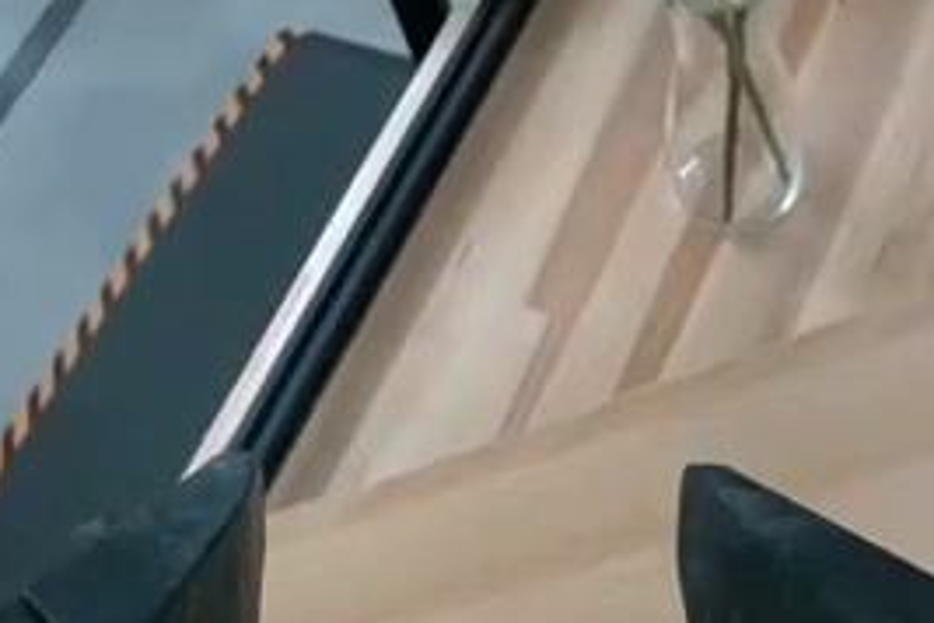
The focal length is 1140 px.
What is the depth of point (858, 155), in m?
0.509
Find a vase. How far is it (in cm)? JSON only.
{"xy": [732, 110], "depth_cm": 46.6}
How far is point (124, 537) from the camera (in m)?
0.085
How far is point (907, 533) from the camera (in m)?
0.293
